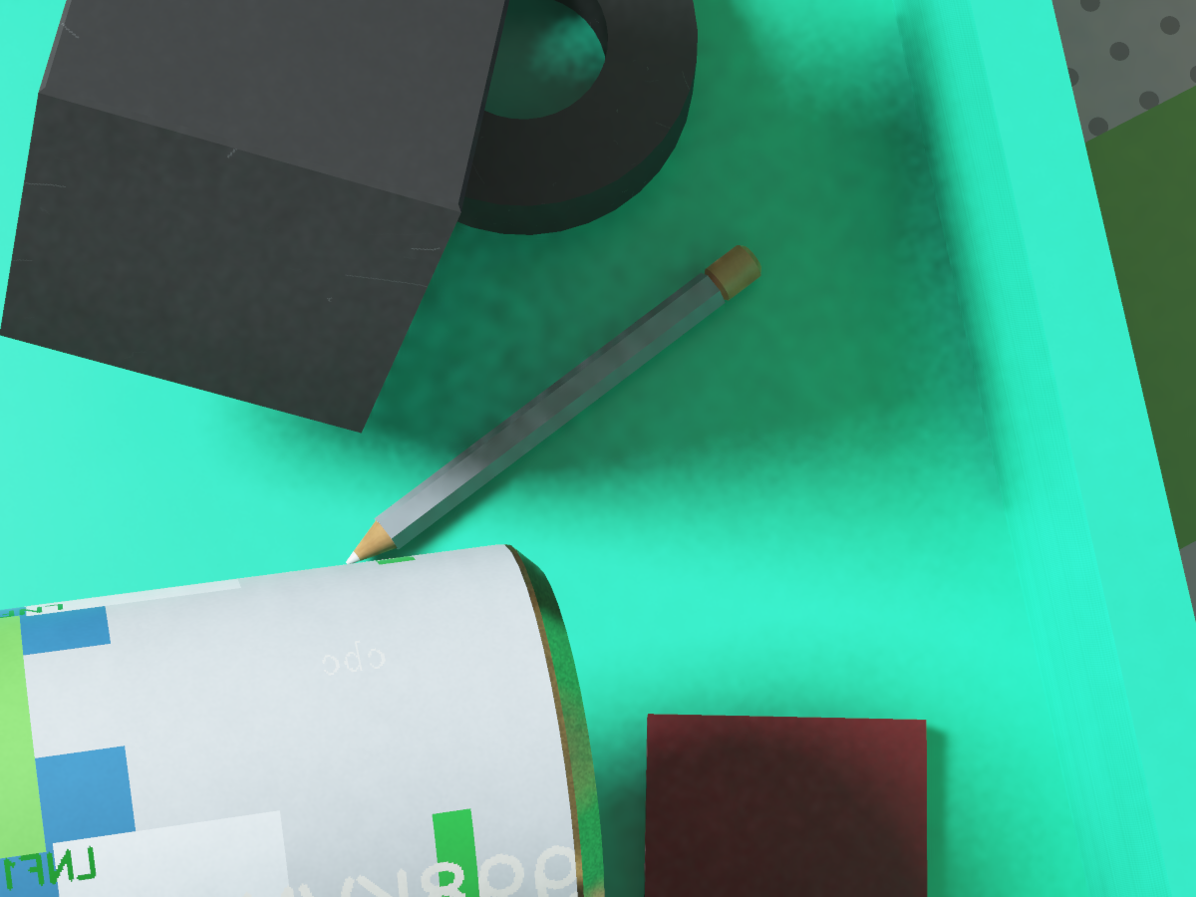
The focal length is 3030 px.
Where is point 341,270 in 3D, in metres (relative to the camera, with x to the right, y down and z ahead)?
(-0.041, -0.028, 0.482)

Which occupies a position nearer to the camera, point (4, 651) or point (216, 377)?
point (4, 651)

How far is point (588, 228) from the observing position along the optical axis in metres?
0.58

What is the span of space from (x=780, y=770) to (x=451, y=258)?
11.7 cm

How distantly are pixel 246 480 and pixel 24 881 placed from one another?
0.14 meters

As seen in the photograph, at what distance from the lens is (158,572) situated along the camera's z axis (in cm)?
56.8

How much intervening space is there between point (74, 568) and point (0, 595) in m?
0.01

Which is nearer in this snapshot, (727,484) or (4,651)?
(4,651)

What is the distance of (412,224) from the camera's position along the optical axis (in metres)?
0.46

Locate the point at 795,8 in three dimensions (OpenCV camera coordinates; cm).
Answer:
(3.9, -8.6, 59.4)

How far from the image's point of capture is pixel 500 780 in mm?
453

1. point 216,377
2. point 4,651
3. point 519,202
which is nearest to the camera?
point 4,651

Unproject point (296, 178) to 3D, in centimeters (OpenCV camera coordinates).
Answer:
(-4.5, -4.1, 45.8)

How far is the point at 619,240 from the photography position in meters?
0.58

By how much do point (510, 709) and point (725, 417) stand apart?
0.13m

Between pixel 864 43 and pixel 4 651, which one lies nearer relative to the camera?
pixel 4 651

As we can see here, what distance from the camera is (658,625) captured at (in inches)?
22.32

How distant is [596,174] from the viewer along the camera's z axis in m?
0.57

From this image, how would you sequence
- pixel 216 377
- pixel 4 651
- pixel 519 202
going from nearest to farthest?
pixel 4 651, pixel 216 377, pixel 519 202

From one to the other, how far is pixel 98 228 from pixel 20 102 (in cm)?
11.4

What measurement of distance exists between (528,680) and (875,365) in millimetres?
145

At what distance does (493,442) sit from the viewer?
1.860 ft

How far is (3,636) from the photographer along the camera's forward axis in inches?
18.16
